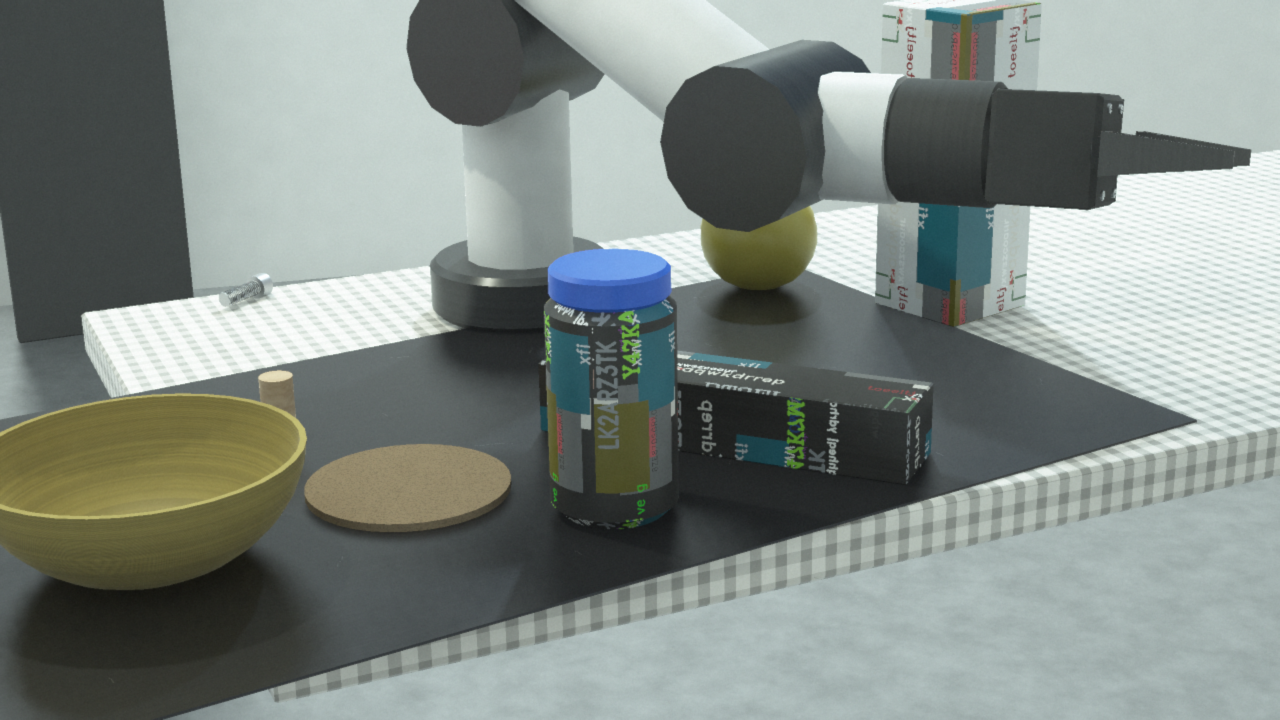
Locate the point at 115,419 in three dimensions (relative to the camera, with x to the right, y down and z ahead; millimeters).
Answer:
(-252, 29, 869)

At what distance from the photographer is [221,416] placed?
87.1cm

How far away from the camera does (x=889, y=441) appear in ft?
2.900

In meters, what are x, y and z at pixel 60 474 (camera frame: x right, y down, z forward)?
(-0.272, 0.054, 0.851)

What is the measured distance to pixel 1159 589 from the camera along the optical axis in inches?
106.52

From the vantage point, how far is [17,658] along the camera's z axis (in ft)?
2.412

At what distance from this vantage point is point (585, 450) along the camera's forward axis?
32.61 inches

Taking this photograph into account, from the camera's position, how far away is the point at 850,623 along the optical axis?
2.619 meters

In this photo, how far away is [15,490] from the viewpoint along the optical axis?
827 mm

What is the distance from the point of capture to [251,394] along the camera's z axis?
3.372ft

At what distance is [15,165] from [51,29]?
0.295 meters

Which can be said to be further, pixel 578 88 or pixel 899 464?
pixel 578 88

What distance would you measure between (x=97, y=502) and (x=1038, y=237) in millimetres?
736

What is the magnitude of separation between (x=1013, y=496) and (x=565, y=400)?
0.762 feet

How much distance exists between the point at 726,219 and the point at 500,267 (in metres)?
0.214

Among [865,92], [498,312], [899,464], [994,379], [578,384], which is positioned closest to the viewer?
[578,384]
